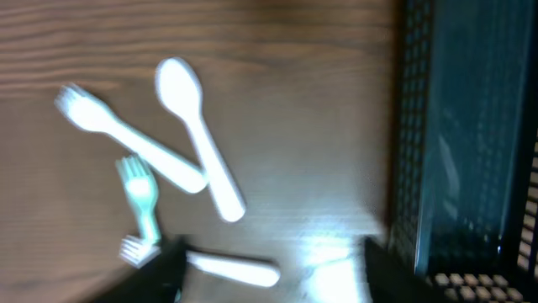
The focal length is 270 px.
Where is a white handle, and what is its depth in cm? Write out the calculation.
Location: (256, 273)
Edge pixels: (230, 279), (234, 257)
Span in pixels = sqrt((234 - 230)^2 + (279 - 257)^2) = 22 px
Actual span: about 2.3 cm
Depth = focal length * actual span / span in pixels = 270 * 2.3 / 22 = 28.2 cm
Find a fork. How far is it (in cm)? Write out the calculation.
Location: (82, 108)
Edge pixels: (59, 94), (202, 189)
Span in pixels = sqrt((202 - 59)^2 + (189 - 94)^2) = 172 px
Actual span: about 16.5 cm
Depth = focal length * actual span / span in pixels = 270 * 16.5 / 172 = 25.9 cm
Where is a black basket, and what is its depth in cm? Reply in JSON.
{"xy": [464, 230], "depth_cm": 24.9}
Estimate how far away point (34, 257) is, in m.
0.291
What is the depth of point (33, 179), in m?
0.276
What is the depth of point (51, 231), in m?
0.284
